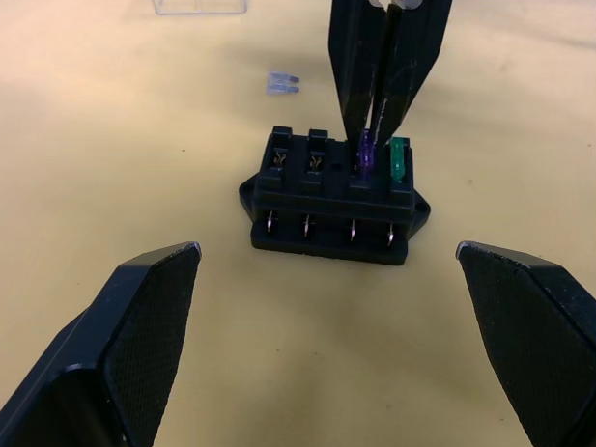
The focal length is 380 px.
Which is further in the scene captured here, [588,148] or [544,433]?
[588,148]

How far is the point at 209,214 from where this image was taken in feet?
0.573

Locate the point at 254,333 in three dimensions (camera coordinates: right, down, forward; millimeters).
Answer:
(-16, 40, 139)

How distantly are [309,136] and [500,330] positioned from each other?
0.106 m

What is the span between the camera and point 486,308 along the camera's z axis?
0.090m

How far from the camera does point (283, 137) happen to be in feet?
0.531

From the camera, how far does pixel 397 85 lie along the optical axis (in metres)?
0.123

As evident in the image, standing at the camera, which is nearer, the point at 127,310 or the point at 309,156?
the point at 127,310

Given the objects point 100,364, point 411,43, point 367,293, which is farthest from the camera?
point 367,293

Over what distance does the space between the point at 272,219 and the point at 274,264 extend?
19 mm

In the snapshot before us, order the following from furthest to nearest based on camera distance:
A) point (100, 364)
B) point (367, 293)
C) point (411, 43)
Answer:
point (367, 293)
point (411, 43)
point (100, 364)

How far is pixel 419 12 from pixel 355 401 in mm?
120

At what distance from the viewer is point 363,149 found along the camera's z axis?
0.146 m

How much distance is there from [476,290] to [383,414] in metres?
0.052

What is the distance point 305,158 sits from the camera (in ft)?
0.523

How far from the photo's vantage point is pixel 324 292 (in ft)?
0.507

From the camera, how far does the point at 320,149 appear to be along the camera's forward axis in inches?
6.36

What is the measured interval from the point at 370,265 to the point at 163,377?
0.105 metres

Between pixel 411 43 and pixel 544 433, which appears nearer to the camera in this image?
pixel 544 433

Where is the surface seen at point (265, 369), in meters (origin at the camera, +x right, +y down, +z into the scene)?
(-0.011, 0.049, 0.128)

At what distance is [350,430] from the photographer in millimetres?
117

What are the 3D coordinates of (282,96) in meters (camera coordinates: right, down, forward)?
(-0.009, -0.074, 0.220)

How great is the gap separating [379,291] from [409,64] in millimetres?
86
